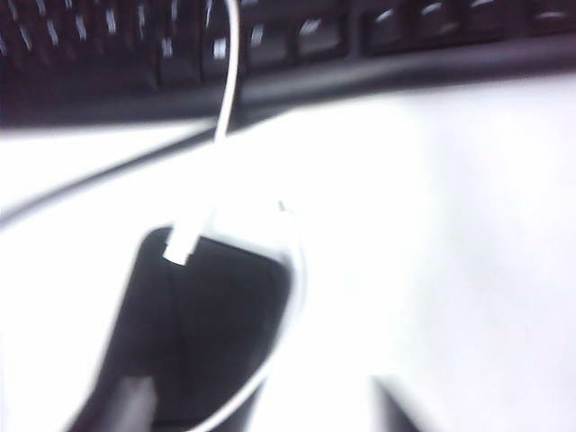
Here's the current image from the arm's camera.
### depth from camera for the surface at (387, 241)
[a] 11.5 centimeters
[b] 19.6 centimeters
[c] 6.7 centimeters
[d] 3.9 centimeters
b

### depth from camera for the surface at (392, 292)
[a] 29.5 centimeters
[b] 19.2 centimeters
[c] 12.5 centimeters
b

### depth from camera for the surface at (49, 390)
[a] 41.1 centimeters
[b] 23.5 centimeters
b

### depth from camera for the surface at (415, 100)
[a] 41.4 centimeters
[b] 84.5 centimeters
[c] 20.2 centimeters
c

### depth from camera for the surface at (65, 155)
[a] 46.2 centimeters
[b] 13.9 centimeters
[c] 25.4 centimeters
c

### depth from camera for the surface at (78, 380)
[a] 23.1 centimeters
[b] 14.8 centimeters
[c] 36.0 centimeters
a

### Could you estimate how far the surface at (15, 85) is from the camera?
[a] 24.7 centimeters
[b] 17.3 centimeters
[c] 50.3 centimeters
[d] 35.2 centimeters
a

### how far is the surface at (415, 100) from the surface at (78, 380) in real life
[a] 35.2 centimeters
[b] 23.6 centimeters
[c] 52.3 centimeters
b

